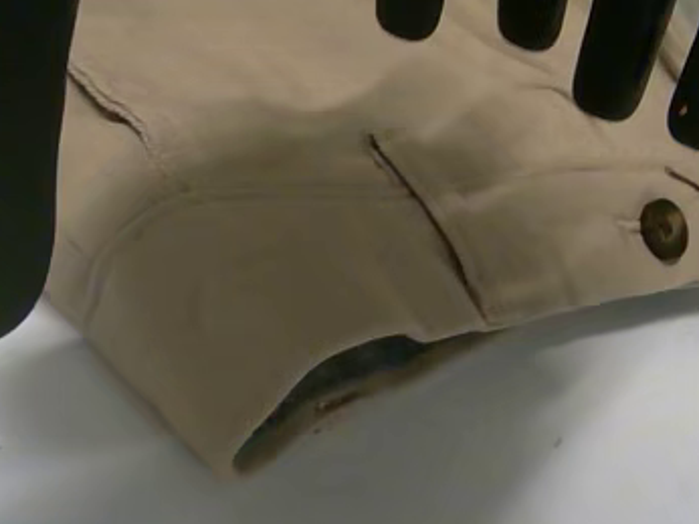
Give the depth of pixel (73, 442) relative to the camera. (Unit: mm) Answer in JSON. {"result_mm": 129}
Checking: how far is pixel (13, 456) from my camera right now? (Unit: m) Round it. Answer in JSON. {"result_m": 0.12}
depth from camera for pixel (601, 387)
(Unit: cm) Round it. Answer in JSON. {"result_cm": 20}
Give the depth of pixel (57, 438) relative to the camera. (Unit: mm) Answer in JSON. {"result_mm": 128}
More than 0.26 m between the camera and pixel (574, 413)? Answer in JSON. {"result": false}
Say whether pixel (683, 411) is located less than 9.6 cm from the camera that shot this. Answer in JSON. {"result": false}
